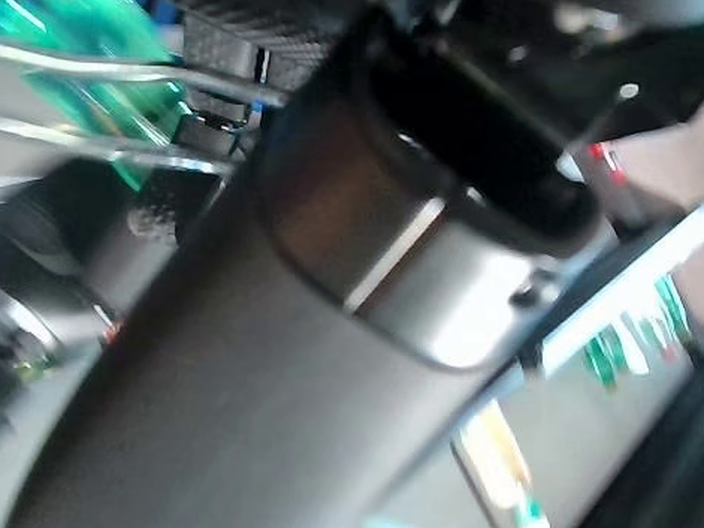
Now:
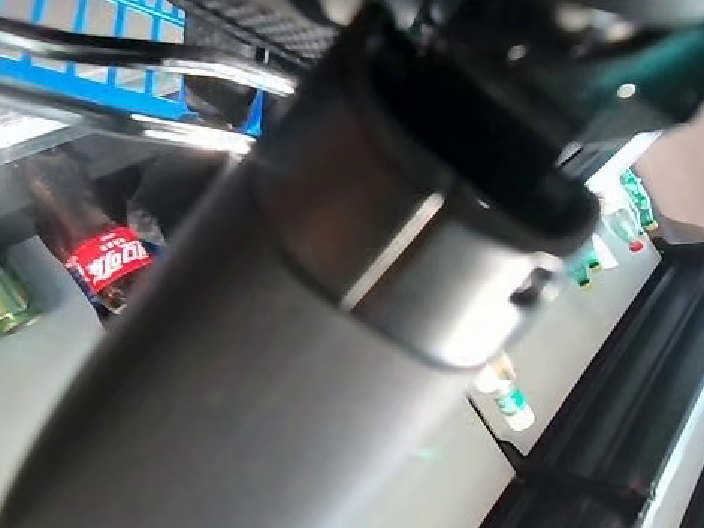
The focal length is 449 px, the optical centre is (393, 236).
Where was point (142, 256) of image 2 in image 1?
hidden
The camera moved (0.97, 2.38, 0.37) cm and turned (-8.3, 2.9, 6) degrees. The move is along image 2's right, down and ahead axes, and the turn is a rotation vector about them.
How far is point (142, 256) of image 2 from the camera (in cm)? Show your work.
Match in image 1: hidden, so can't triangulate
Estimated depth ≈ 45.1 cm
